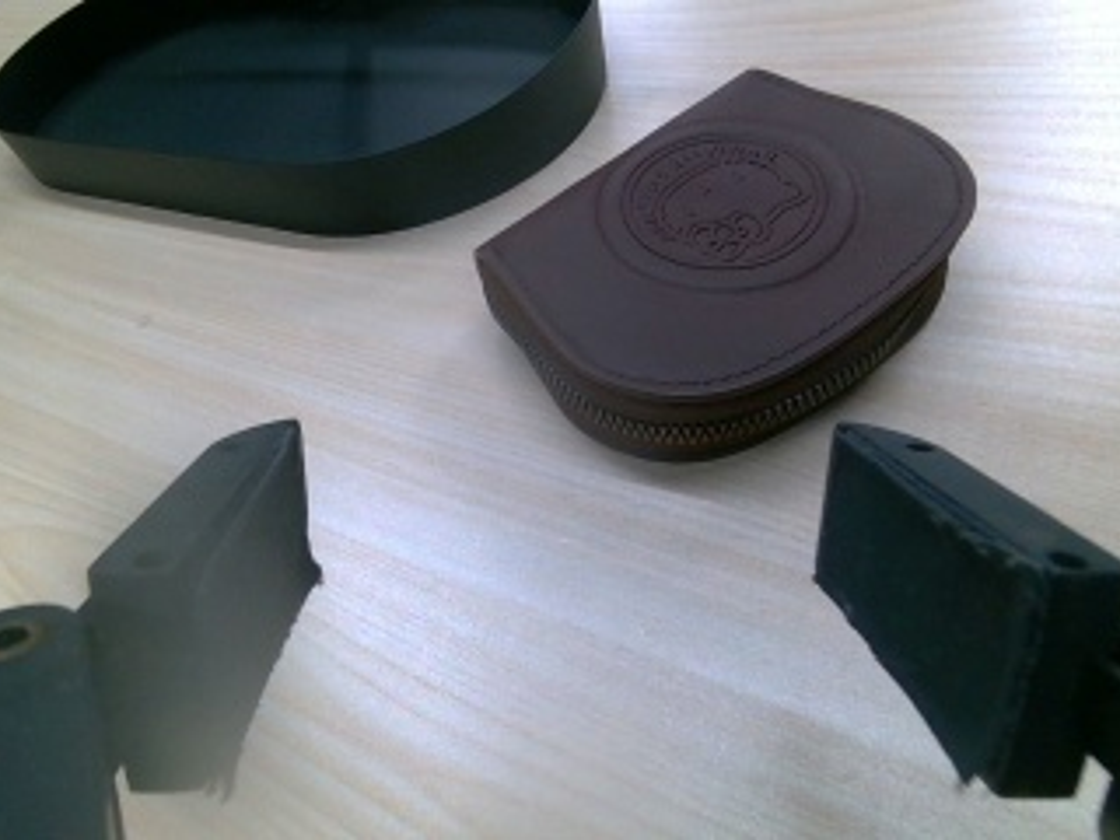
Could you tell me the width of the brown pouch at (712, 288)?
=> 10.8 cm
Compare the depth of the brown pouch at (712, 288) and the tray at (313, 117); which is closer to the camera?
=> the brown pouch
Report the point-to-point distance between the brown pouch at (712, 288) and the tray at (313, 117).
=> 21.1 cm
